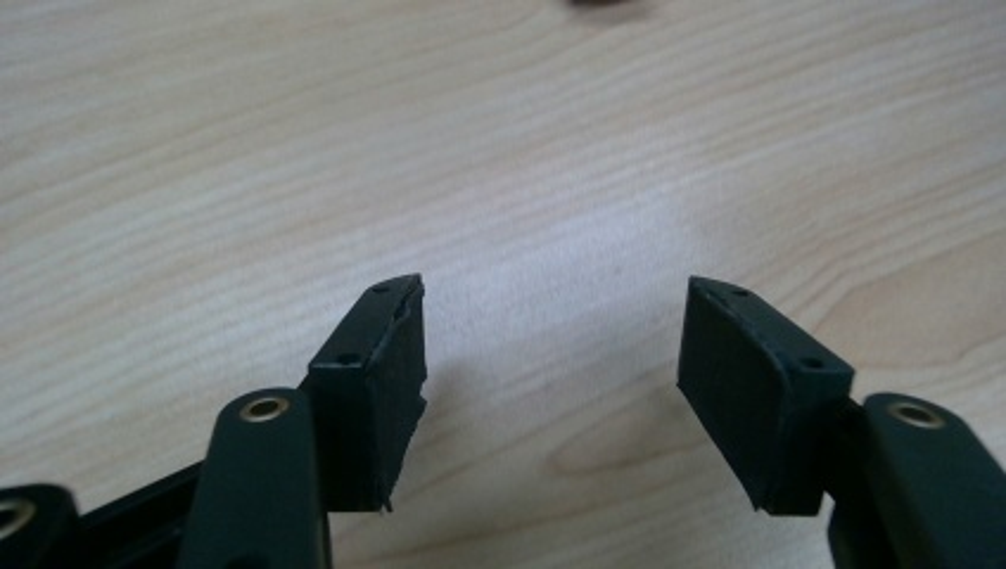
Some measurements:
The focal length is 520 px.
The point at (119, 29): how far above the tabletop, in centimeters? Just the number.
0.0
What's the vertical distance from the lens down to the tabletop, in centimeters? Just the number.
11.3
